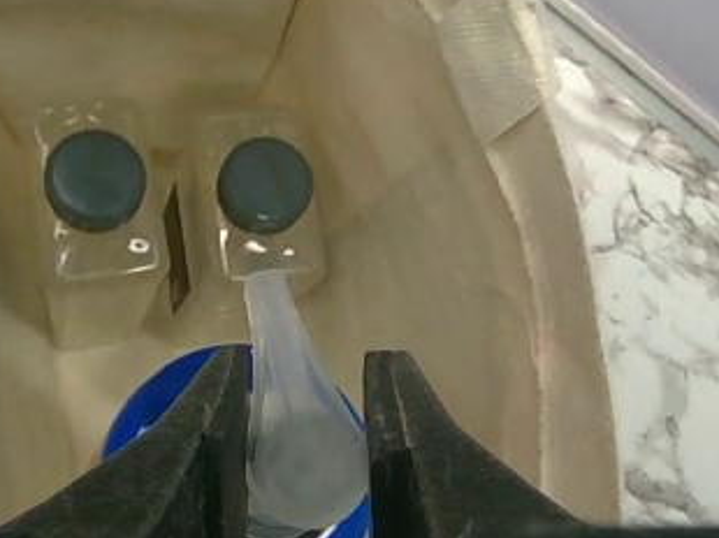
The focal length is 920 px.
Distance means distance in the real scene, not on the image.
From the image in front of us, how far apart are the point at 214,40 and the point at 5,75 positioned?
0.276ft

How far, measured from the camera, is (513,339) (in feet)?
0.871

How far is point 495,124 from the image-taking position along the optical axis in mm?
251

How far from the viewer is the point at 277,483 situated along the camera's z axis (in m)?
0.143

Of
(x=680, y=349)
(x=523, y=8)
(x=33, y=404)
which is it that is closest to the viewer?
(x=523, y=8)

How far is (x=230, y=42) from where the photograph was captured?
1.240 feet

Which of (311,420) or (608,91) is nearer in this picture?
(311,420)

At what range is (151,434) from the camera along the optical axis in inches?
4.13

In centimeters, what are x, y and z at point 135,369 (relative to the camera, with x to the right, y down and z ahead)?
(-11.7, 5.2, 47.7)

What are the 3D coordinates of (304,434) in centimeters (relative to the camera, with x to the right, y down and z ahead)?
(-0.8, 2.6, 14.2)

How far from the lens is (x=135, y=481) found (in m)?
0.091

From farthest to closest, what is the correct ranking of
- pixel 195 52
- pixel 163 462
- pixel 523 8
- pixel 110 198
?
1. pixel 195 52
2. pixel 110 198
3. pixel 523 8
4. pixel 163 462

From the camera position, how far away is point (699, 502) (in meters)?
0.574

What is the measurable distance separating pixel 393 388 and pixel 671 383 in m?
0.507

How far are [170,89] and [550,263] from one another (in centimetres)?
21.1

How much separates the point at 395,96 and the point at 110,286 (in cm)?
12.7

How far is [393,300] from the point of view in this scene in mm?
350

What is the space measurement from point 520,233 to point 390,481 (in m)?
0.161

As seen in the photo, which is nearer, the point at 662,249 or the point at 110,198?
the point at 110,198

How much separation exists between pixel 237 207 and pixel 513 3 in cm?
14.0

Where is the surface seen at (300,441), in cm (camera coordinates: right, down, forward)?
(-0.9, 2.7, 14.2)

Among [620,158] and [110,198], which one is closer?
[110,198]

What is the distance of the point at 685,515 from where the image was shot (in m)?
0.569
